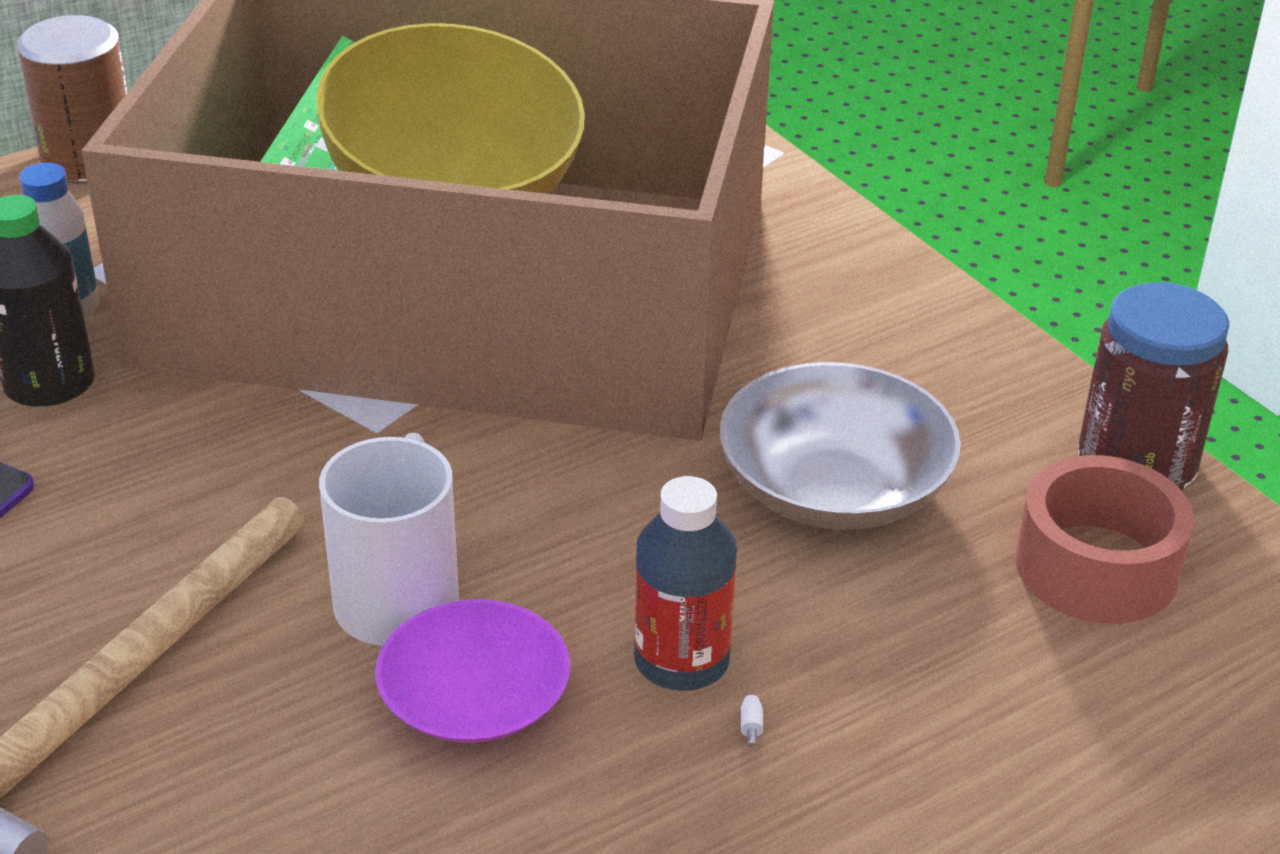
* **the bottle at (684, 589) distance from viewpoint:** 3.5 feet
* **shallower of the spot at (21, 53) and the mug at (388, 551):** The mug at (388, 551)
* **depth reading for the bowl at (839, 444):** 4.2 feet
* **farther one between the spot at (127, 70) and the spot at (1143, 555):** The spot at (127, 70)
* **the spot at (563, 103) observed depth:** 4.4 feet
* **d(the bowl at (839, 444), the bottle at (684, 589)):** 0.8 feet
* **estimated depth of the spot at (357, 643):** 3.7 feet
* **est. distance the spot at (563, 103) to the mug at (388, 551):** 1.3 feet
